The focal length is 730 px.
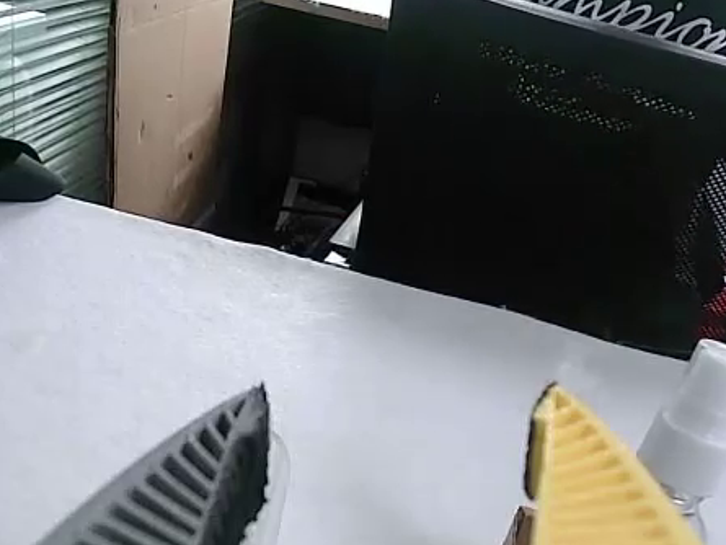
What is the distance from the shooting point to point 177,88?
116.5 cm

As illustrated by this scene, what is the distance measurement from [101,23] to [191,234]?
55.4cm

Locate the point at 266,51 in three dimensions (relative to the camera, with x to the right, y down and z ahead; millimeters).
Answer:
(-215, -493, 1621)

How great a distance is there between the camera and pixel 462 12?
488 millimetres

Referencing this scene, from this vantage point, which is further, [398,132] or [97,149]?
[97,149]

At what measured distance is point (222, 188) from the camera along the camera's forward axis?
60.68 inches

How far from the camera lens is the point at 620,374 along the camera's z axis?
0.471 m

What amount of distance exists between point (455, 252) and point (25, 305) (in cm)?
35.8

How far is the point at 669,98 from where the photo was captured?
492 mm

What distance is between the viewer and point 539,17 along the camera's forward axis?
0.472m

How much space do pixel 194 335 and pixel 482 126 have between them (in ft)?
0.887

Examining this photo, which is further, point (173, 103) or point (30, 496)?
point (173, 103)

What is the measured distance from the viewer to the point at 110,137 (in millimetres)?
999

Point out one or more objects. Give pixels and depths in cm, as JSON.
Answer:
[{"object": "black chair", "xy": [584, 134], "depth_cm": 52.8}]

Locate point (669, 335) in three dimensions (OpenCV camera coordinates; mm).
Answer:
(258, 53, 639)

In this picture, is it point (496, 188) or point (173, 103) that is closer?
point (496, 188)

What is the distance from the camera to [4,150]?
1.761 ft

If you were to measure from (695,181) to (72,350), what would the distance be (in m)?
0.432
